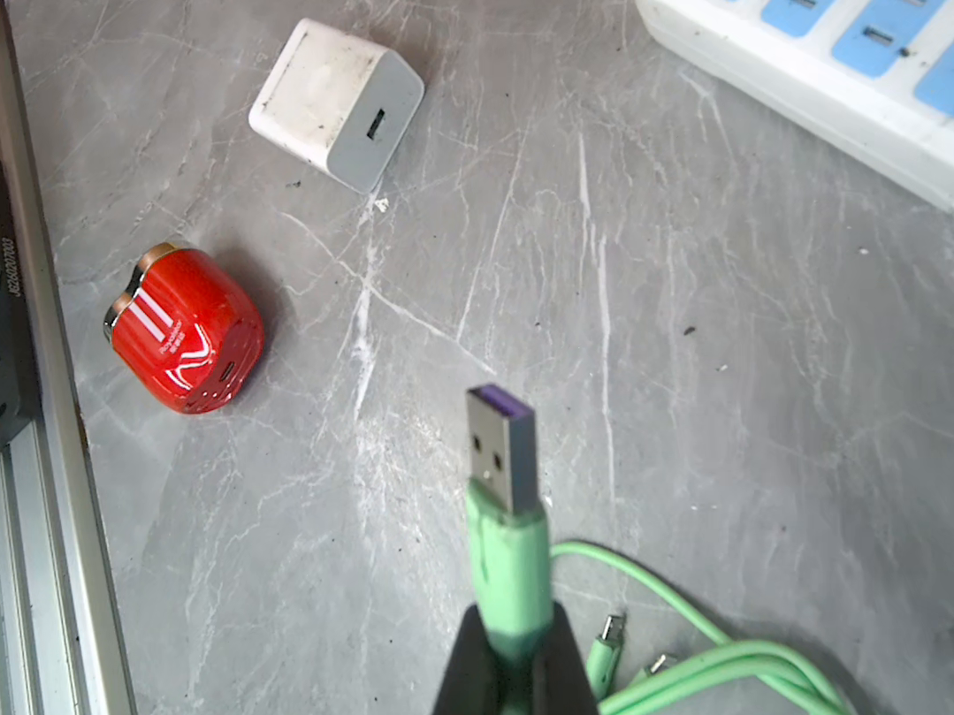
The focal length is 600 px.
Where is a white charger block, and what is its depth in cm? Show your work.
Location: (337, 101)
Endpoints: (274, 64), (402, 136)
Size in pixels = √((402 - 274)² + (136 - 64)²) = 147 px
Physical size ≈ 6.2 cm
Distance = focal length × physical size / size in pixels = 600 × 6.2 / 147 = 25.3 cm
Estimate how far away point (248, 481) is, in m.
0.253
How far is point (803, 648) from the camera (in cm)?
16.1
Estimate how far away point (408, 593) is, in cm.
21.2
